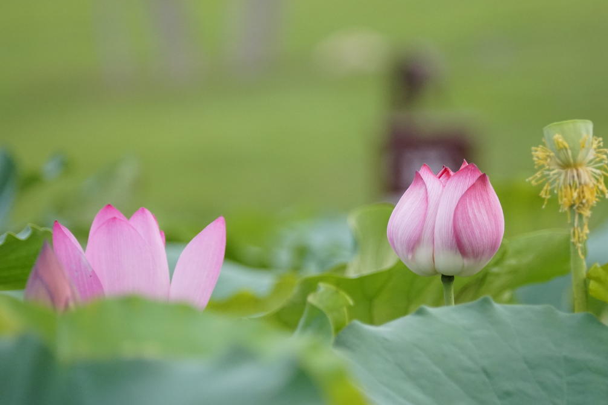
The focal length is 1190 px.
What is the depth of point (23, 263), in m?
1.036
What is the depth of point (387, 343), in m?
0.925
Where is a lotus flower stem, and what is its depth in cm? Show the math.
Position in the image: (578, 277)
Endpoints: (574, 242), (581, 311)
Size in pixels = sqrt((581 - 574)^2 + (311 - 242)^2) = 69 px
Physical size: about 5.8 cm
Depth = focal length * physical size / size in pixels = 1190 * 5.8 / 69 = 100.0 cm
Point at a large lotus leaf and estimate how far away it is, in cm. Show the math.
Position in the image: (427, 291)
Endpoints: (275, 315), (569, 256)
Size in pixels = sqrt((569 - 275)^2 + (315 - 256)^2) = 300 px
Physical size: about 28.0 cm
Depth = focal length * physical size / size in pixels = 1190 * 28.0 / 300 = 111.1 cm
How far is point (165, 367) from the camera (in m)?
0.703
